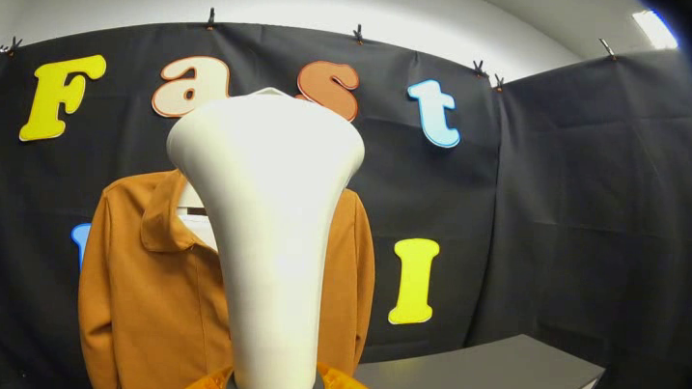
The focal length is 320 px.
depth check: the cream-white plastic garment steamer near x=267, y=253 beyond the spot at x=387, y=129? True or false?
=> false
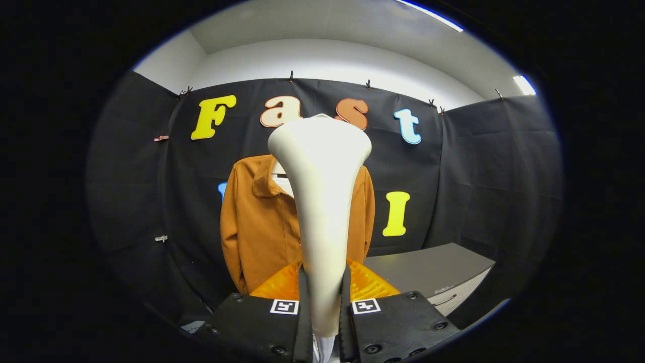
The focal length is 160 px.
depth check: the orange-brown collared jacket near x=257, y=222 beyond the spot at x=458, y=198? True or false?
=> false
